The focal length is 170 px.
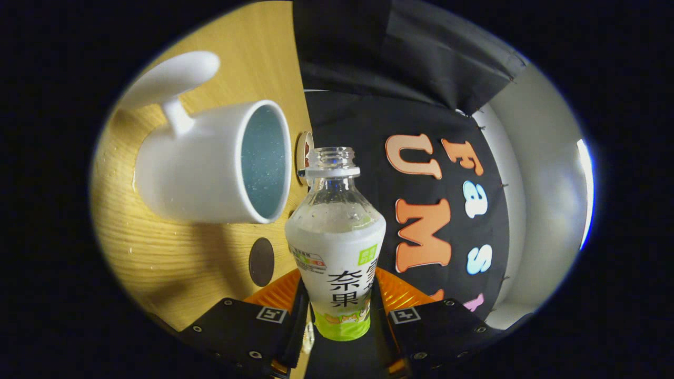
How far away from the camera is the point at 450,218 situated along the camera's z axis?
694 millimetres

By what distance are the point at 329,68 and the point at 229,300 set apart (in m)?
1.041

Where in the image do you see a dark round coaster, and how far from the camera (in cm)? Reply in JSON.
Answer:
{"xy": [261, 261], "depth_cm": 19.9}

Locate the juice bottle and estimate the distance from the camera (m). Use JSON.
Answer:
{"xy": [337, 248], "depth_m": 0.075}

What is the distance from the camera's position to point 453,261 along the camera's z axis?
0.637 metres

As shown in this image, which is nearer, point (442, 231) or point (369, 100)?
point (442, 231)

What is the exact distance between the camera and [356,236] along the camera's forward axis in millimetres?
76

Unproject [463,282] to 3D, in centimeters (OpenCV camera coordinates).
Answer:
(63.9, 52.0, 61.6)

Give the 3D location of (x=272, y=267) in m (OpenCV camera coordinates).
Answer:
(-0.104, 0.124, 0.226)

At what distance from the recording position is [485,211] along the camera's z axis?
75.4 cm

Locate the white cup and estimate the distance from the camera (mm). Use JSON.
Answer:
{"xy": [210, 166], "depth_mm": 41}

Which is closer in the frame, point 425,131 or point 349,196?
point 349,196

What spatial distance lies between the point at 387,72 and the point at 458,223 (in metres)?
1.007

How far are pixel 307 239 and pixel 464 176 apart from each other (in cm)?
102.6

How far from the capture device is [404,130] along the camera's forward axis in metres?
0.831

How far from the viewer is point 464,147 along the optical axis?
0.885m

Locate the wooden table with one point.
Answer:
(157, 252)

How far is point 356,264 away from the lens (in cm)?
8.1

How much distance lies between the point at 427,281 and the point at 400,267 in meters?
0.172

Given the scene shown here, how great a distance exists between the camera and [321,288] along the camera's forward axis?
0.088m

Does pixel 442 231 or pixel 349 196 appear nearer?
pixel 349 196
